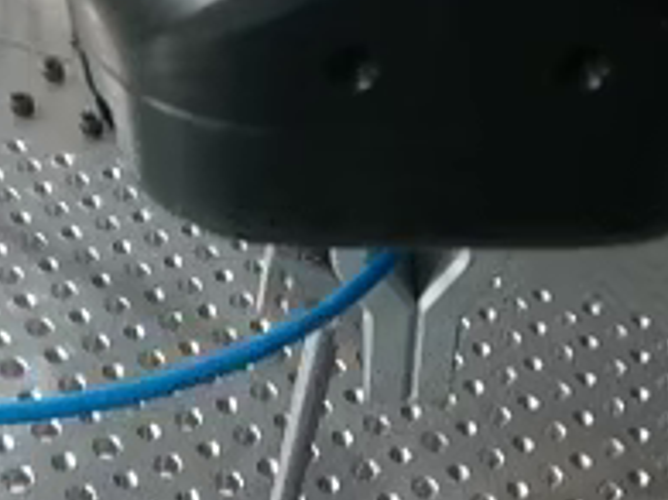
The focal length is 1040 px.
1. At what distance from the camera does the spot at pixel (546, 385) appear?
[A] 37.4 cm
[B] 24.4 cm
[C] 57.2 cm
A
2. What is the distance between the camera and the spot at pixel (46, 18)?
[A] 26.4 cm
[B] 49.9 cm
B
3. Please report the distance between the lens and the spot at pixel (251, 275).
[A] 39.2 cm
[B] 100.7 cm
[C] 161.4 cm
[D] 62.8 cm
A
4. Between the spot at pixel (251, 275) and the spot at pixel (46, 18), how far is it?
[A] 31.7 cm
[B] 11.5 cm
[C] 7.0 cm
[D] 19.1 cm
D
5. Quick one: depth of the spot at pixel (56, 1)?
[A] 51.1 cm
[B] 27.8 cm
A
